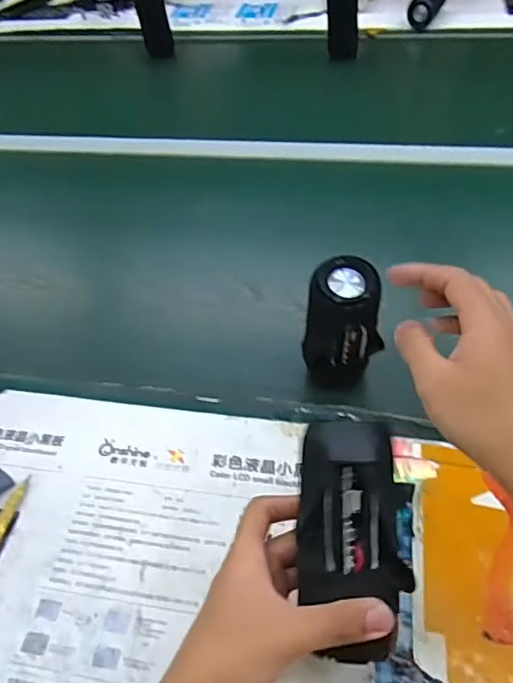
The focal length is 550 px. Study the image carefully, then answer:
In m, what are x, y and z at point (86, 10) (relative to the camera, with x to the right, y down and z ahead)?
(-0.467, -0.909, 1.478)

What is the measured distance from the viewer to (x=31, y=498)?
0.516 m

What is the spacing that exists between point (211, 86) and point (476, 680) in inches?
49.08

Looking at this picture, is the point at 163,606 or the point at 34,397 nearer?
the point at 163,606

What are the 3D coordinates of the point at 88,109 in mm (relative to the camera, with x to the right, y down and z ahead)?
(-405, -563, 1308)

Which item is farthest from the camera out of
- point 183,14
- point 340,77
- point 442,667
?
point 183,14

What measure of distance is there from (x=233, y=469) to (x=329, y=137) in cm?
100.4

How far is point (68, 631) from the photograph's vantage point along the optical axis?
440mm

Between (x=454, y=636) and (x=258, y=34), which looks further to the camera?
(x=258, y=34)

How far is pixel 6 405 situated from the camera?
584mm

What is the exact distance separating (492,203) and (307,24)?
70.1 centimetres

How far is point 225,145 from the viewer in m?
0.964

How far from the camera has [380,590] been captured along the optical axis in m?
0.349

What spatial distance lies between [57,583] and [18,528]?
67 mm

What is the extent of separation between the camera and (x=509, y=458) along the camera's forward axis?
332 mm

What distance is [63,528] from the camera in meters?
0.494

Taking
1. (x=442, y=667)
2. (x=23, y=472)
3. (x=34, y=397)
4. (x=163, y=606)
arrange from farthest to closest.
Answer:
(x=34, y=397)
(x=23, y=472)
(x=163, y=606)
(x=442, y=667)

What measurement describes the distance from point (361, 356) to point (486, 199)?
57.0 cm

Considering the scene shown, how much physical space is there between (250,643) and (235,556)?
2.13 inches

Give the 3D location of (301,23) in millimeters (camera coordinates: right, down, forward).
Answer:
(111, -781, 1328)

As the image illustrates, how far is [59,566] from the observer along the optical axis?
1.554ft

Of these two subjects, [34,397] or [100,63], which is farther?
[100,63]

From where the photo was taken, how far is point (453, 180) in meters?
0.972
